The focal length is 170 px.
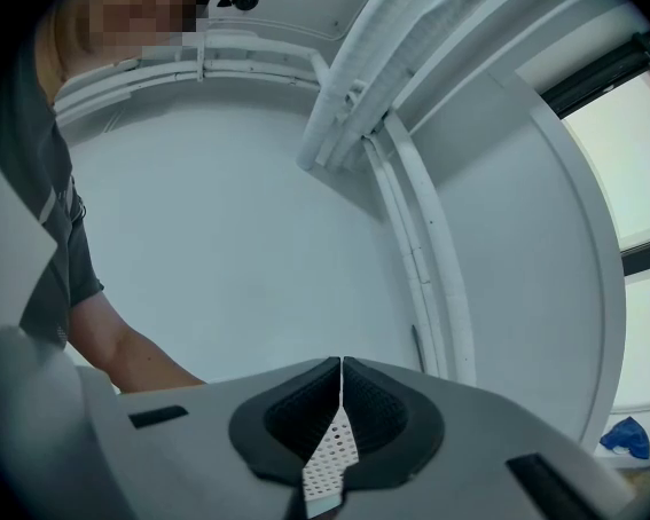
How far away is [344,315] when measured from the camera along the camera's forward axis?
916 mm

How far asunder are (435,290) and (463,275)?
183 mm

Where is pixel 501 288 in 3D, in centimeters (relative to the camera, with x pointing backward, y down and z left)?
(-52.2, 11.1, -75.9)

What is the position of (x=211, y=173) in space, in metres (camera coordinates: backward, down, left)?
(-0.882, -0.511, 0.671)

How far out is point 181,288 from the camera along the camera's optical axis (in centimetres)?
69.1

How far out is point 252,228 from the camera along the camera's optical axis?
883mm

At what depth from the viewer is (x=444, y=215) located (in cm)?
61.3

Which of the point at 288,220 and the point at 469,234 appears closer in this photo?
the point at 469,234

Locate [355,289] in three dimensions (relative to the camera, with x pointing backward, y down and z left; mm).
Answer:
(-984, 171, -180)

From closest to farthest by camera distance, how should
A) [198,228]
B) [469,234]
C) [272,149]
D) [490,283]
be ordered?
[490,283]
[469,234]
[198,228]
[272,149]

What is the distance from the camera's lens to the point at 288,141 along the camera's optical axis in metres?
1.129

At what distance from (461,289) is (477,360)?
466 millimetres

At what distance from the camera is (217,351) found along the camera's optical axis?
0.670m

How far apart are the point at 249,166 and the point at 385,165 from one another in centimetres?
80.2

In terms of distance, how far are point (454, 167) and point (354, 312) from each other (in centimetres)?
92.9

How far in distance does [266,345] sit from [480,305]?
104.2 cm

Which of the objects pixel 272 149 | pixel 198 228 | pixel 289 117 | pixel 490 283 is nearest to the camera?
pixel 490 283

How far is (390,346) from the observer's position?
0.954 metres

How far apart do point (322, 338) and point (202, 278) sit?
66.2cm

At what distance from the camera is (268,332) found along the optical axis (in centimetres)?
76.9

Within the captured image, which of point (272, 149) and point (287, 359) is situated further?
point (272, 149)

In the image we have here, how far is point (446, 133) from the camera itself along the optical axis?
64.7 cm

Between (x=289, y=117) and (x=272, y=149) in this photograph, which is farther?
(x=289, y=117)
